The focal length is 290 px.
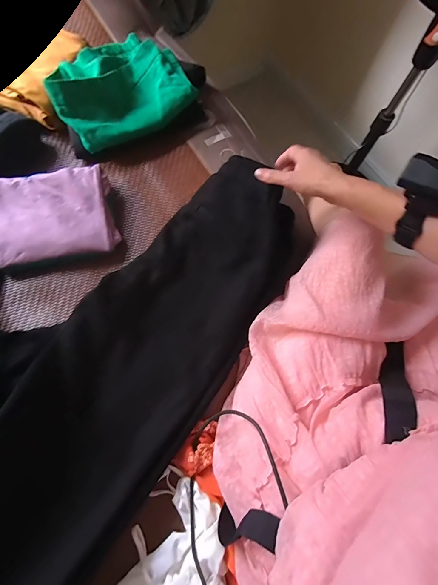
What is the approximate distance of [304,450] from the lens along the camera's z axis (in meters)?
0.321

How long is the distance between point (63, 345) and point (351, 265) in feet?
1.490

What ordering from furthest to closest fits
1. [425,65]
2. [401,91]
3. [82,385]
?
[401,91], [425,65], [82,385]

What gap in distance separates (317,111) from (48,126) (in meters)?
1.069

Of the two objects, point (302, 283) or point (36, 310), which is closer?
point (302, 283)

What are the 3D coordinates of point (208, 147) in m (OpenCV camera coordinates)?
(-0.021, -0.292, 0.575)

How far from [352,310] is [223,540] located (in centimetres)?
33.8

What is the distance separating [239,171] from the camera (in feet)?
1.549

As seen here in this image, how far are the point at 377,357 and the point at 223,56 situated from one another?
1362mm

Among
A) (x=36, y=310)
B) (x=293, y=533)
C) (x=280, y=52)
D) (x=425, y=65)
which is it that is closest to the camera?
(x=293, y=533)

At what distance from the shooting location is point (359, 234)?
0.431 metres

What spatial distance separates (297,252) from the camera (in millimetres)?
484

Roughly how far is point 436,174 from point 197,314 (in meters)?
0.360

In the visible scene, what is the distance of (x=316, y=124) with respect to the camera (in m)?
1.241

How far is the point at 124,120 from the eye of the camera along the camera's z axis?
0.538 m

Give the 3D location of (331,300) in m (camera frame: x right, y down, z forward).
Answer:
(0.162, 0.012, 0.408)

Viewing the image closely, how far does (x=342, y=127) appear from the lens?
3.739 ft

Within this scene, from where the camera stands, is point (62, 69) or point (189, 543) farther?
point (62, 69)

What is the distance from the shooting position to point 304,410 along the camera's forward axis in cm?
36.0

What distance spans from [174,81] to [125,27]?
0.278m

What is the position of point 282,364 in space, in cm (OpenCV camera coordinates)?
(8.9, 10.0, 39.8)

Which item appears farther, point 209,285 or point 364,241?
point 209,285

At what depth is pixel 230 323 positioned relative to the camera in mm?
478
